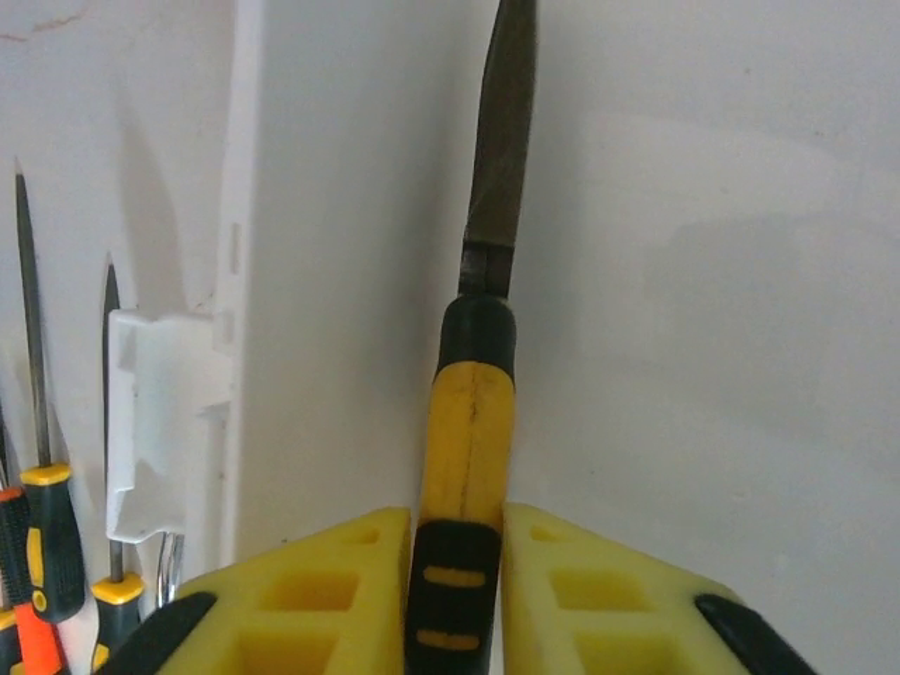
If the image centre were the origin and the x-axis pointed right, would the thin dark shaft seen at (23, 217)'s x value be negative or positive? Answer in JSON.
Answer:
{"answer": "negative"}
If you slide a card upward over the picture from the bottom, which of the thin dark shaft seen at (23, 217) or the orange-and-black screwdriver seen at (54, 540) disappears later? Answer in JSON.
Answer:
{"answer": "the thin dark shaft"}
